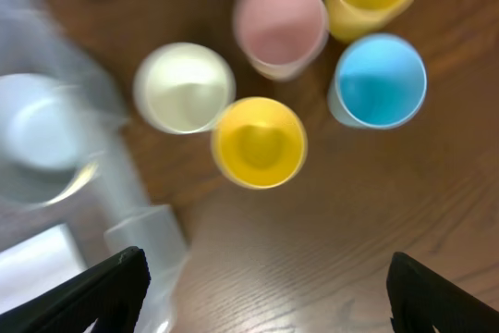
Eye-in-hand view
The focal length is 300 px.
in the picture, is the pink cup at [279, 26] down or up relative to the blue cup at [378, 89]?
Up
Is the blue cup at [378, 89] hovering to the left of the claw? (Y/N)
N
Would a rightward motion of the gripper carry it toward the pink cup at [279, 26]? (Y/N)
Y
Would the fingertips end up beyond the pink cup at [279, 26] if the gripper moved forward exactly 50 cm? (Y/N)
Y
